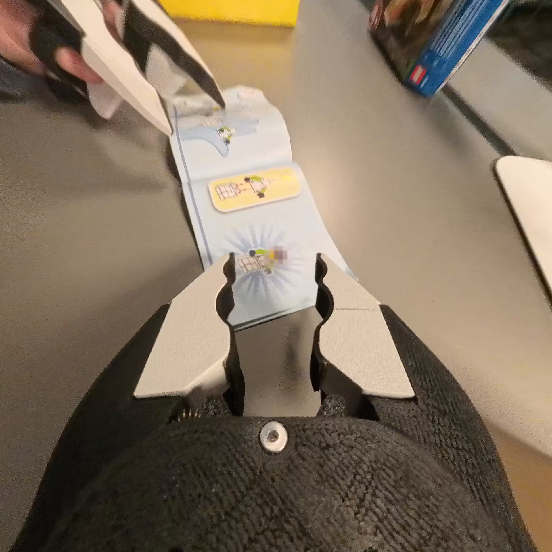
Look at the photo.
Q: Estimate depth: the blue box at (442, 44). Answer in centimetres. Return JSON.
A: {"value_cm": 25.6}
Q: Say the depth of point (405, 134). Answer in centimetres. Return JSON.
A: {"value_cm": 26.1}
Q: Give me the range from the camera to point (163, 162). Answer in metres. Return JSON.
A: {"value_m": 0.211}
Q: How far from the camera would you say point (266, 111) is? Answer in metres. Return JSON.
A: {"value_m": 0.225}
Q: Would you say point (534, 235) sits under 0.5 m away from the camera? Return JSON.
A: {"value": true}
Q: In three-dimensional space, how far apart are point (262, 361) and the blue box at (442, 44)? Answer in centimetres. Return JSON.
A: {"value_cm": 38.0}
